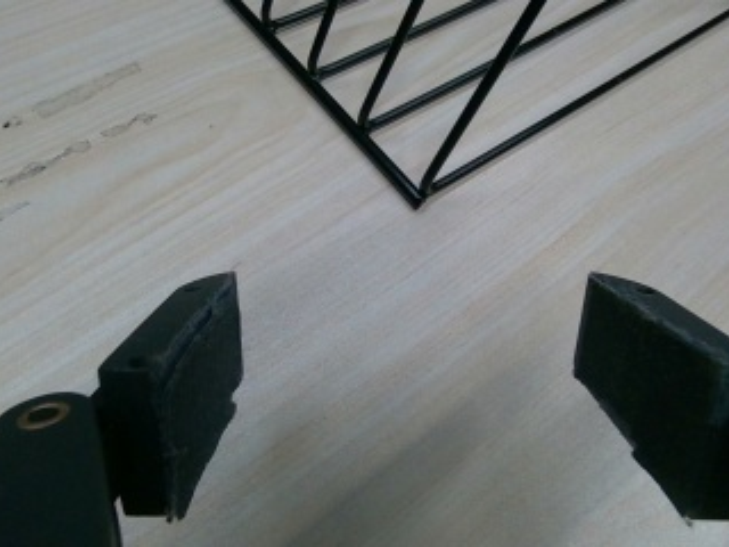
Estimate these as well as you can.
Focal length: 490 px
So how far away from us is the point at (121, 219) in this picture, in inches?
5.9 in

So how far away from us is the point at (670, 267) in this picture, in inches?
5.9 in

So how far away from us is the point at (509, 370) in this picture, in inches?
5.3 in

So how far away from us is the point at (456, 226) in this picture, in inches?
6.1 in

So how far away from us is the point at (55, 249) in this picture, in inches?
5.7 in

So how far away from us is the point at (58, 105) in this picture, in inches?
6.8 in

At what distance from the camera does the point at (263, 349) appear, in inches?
5.3 in

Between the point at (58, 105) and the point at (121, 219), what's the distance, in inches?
2.3 in

